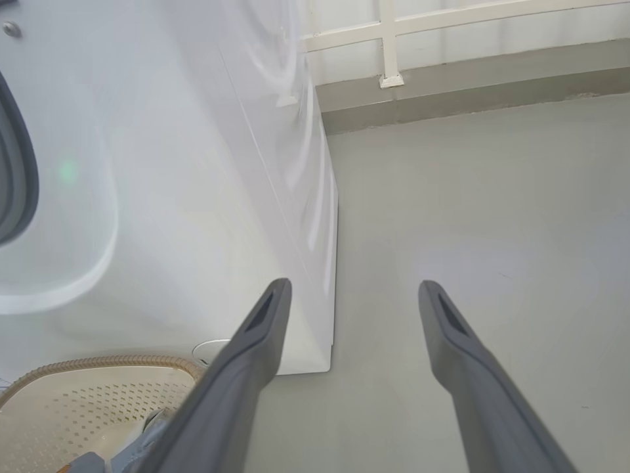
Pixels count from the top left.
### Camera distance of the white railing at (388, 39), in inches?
~32.4 in

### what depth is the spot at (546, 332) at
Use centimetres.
~39.5 cm

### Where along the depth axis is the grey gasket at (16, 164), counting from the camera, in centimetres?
~23.9 cm

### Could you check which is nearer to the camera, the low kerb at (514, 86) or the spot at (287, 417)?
the spot at (287, 417)

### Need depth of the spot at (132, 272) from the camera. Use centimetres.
~28.9 cm

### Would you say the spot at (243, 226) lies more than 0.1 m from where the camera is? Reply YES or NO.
YES

